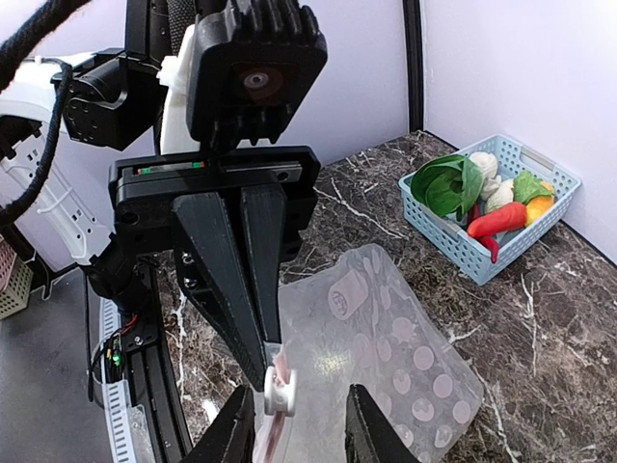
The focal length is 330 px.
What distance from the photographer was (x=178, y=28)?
139mm

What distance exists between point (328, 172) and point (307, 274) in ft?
0.93

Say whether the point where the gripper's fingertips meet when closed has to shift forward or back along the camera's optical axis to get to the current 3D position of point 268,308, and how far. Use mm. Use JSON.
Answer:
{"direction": "forward", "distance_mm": 25}

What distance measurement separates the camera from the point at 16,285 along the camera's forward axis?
0.55 meters

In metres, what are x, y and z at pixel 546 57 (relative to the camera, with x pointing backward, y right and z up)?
(-0.400, 0.423, 0.299)

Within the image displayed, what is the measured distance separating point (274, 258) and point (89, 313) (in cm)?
57.9

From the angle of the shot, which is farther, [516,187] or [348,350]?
[516,187]

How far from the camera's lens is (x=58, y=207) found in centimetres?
35.5

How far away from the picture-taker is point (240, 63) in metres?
0.07

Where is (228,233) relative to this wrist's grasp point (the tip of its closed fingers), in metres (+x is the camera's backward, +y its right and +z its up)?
(-0.031, -0.027, 0.051)

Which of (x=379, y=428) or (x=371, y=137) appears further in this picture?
(x=371, y=137)

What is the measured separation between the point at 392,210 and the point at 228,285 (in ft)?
1.69

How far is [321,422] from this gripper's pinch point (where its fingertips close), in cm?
30.8

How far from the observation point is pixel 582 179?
43.0 centimetres

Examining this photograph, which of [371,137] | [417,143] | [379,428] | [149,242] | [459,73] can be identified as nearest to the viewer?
[379,428]

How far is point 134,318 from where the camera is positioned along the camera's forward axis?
488 millimetres

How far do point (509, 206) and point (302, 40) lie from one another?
484 mm

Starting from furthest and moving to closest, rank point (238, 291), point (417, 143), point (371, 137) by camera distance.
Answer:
point (371, 137), point (417, 143), point (238, 291)

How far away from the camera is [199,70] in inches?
2.92

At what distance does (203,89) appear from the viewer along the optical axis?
0.265 ft

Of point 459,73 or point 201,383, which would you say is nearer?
point 201,383

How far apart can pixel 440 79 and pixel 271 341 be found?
773 mm

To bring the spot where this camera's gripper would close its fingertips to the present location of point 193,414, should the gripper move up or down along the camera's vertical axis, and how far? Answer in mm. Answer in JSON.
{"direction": "down", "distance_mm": 189}

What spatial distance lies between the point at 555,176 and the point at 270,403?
0.64m

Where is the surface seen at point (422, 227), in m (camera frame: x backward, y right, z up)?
(-0.516, 0.202, 0.008)

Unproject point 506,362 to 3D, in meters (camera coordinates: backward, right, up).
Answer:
(-0.347, 0.268, -0.168)

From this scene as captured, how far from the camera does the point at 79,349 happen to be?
47.0 cm
